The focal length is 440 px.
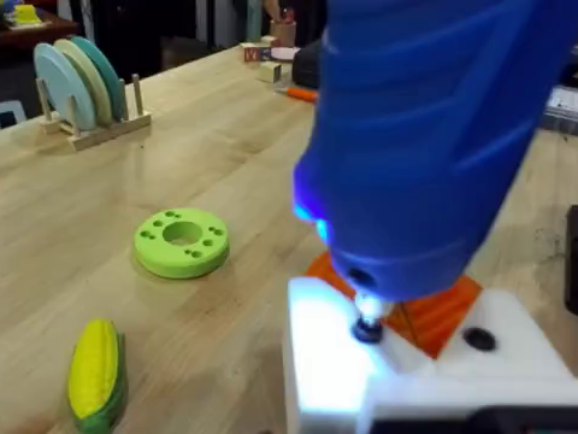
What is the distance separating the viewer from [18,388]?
294 millimetres

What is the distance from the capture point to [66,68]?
0.516 meters

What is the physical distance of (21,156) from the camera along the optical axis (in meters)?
0.537

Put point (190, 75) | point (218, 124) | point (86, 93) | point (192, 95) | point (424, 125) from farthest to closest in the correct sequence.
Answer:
point (190, 75), point (192, 95), point (218, 124), point (86, 93), point (424, 125)

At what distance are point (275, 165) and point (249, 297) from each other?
24.0 centimetres

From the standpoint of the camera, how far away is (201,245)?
0.403m

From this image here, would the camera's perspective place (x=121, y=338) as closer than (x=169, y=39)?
Yes

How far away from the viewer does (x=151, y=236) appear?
0.411 meters

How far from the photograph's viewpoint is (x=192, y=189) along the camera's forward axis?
0.514m

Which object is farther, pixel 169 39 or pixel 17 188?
pixel 169 39

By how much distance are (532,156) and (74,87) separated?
0.651m

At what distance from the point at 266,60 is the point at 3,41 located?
2.959 ft

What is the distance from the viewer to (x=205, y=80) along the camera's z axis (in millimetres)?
818

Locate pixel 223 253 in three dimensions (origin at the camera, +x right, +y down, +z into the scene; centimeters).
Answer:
(-6.2, 3.5, 41.2)

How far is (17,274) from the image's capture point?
0.378 m

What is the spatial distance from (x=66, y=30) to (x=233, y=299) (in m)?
1.426

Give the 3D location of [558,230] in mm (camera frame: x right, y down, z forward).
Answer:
(311, 16, 521)

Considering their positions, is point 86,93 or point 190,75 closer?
point 86,93

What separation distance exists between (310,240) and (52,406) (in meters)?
0.271

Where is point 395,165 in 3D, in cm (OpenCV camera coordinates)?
(2.4, -1.2, 10.0)

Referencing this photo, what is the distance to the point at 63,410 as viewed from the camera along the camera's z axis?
28.5 cm

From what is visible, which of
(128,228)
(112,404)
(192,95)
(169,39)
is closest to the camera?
(112,404)

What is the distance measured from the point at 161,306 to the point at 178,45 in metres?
2.319
